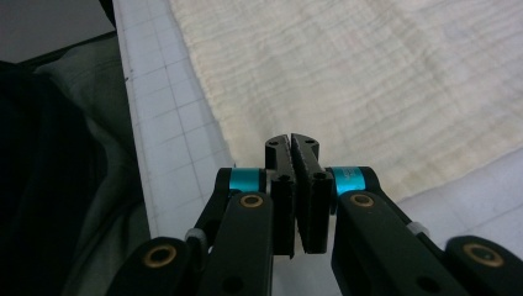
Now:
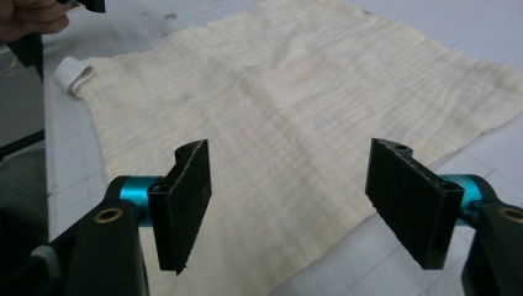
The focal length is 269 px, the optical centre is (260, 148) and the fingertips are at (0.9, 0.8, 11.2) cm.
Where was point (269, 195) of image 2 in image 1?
[384, 106]
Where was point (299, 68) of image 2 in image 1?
out of view
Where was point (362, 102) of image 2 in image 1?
[511, 15]
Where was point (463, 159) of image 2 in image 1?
out of view
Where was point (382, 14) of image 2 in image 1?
out of view
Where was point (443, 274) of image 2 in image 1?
out of view
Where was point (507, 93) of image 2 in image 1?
out of view
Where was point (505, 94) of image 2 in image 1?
out of view
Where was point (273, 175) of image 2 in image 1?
[389, 86]
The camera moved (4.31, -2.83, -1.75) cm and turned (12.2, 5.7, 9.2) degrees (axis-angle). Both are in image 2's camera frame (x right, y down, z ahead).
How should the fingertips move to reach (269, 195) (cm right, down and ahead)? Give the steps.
Match in image 1: (384, 106)
Lens distortion: small
Without the rotation = (384, 106) rotated by (-12.2, -5.7, -9.2) degrees = (348, 148)
Disparity in x = 348 - 269 = 79 px
Pixels from centre = 348 - 260 = 88 px
Depth = (focal length * move right - pixels from centre * move ahead) / disparity = (269 * 4.31 - 88 * (-1.75)) / 79 = (1159.39 - (-154)) / 79 = 1313.39 / 79 = 16.6 cm
Right of the camera = (x - centre x) * depth / focal length = (269 - 260) * 16.6 / 269 = 0.6 cm
Down from the camera = (y - centre y) * depth / focal length = (195 - 148) * 16.6 / 269 = 2.9 cm
From the fingertips = (right, down, depth) - fingertips = (0.6, 2.9, 16.6) - (0.9, 0.8, 11.2) = (-0.3, 2.1, 5.4) cm
Between the fingers? no
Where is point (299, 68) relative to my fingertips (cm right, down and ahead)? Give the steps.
Match in image 1: out of view, so can't triangulate
Depth by eye ~ 24.0 cm
Right of the camera = (x - centre x) * depth / focal length = (299 - 260) * 24.0 / 269 = 3.5 cm
Down from the camera = (y - centre y) * depth / focal length = (68 - 148) * 24.0 / 269 = -7.1 cm
From the fingertips = (right, down, depth) - fingertips = (3.5, -7.1, 24.0) - (0.9, 0.8, 11.2) = (2.6, -7.9, 12.8) cm
Between the fingers? no
